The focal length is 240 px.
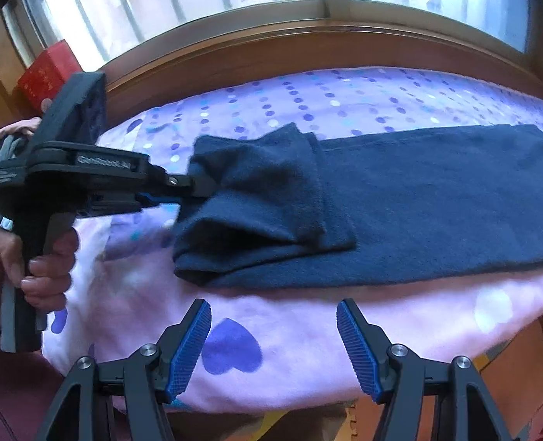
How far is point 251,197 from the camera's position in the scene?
0.586ft

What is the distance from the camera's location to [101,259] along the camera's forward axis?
0.202 metres

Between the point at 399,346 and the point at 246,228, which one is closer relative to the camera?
the point at 399,346

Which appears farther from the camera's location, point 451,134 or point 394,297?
point 451,134

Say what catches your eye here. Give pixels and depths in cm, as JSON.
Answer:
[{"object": "bed", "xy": [344, 96], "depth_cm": 27.9}]

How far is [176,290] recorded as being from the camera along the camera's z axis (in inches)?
6.75

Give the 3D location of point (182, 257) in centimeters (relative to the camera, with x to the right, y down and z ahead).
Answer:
(-6.7, 2.7, 16.9)

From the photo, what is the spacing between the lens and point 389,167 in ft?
0.647

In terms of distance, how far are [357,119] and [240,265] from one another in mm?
215

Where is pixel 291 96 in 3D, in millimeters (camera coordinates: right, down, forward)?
(28, -171, 296)

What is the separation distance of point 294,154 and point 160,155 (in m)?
0.182

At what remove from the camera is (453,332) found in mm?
115

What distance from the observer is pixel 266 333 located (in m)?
0.145

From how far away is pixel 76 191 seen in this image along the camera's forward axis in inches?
4.29

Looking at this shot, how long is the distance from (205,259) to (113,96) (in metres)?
0.401

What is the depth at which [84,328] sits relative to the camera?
0.164m

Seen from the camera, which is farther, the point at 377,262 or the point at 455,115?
the point at 455,115

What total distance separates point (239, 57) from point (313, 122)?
0.192 metres
